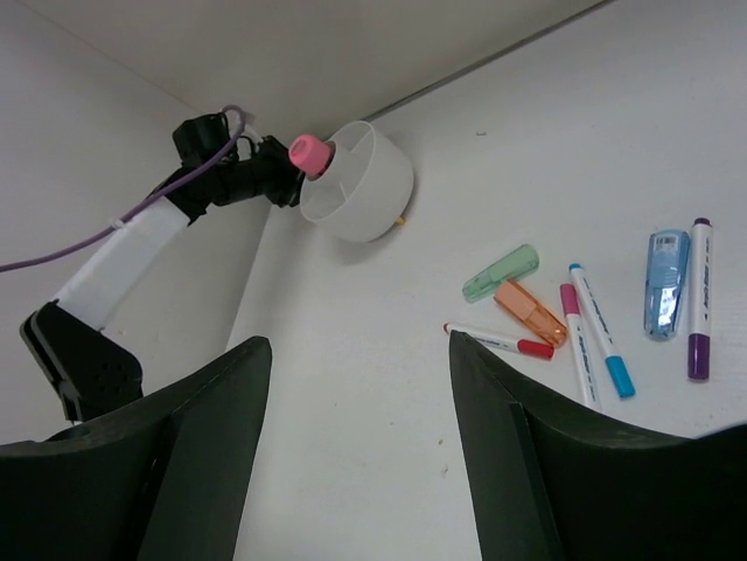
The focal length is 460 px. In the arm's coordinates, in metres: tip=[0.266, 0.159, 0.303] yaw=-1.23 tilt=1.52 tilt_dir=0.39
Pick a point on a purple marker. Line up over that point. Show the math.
Purple marker: pixel (702, 239)
Spot straight below the gripper: (658, 481)
Offset right in the image ≈ 0.089 m
Offset up in the image ≈ 0.153 m
Image right, in the arm's axes = (cos(yaw), sin(yaw)) = (cos(-1.23), sin(-1.23)) = (0.334, -0.942)
Image up, in the arm's axes = (-sin(yaw), cos(yaw)) = (0.942, 0.334)
Move = offset right · image right + offset up · image up = 0.089 · (0.334, -0.942) + 0.153 · (0.942, 0.334) = (0.174, -0.033) m
Target = tip + move = (0.266, 0.159) + (0.174, -0.033) = (0.440, 0.126) m
Distance to move = √(0.174² + (-0.033)²) = 0.177 m
Lined up before moving (within 0.02 m)? 0.177 ≥ 0.02, so no
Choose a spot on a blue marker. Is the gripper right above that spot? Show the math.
Blue marker: pixel (590, 309)
Spot straight below the gripper: (658, 481)
Offset right in the image ≈ -0.004 m
Offset up in the image ≈ 0.135 m
Image right, in the arm's axes = (cos(yaw), sin(yaw)) = (cos(-1.23), sin(-1.23)) = (0.334, -0.942)
Image up, in the arm's axes = (-sin(yaw), cos(yaw)) = (0.942, 0.334)
Move = offset right · image right + offset up · image up = -0.004 · (0.334, -0.942) + 0.135 · (0.942, 0.334) = (0.126, 0.049) m
Target = tip + move = (0.266, 0.159) + (0.126, 0.049) = (0.392, 0.208) m
Distance to move = √(0.126² + 0.049²) = 0.135 m
Lined up (within 0.02 m)? 0.135 ≥ 0.02, so no
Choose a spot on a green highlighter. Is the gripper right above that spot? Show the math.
Green highlighter: pixel (522, 262)
Spot straight below the gripper: (658, 481)
Offset right in the image ≈ -0.050 m
Offset up in the image ≈ 0.207 m
Image right, in the arm's axes = (cos(yaw), sin(yaw)) = (cos(-1.23), sin(-1.23)) = (0.334, -0.942)
Image up, in the arm's axes = (-sin(yaw), cos(yaw)) = (0.942, 0.334)
Move = offset right · image right + offset up · image up = -0.050 · (0.334, -0.942) + 0.207 · (0.942, 0.334) = (0.178, 0.116) m
Target = tip + move = (0.266, 0.159) + (0.178, 0.116) = (0.444, 0.275) m
Distance to move = √(0.178² + 0.116²) = 0.212 m
Lined up (within 0.02 m)? 0.212 ≥ 0.02, so no
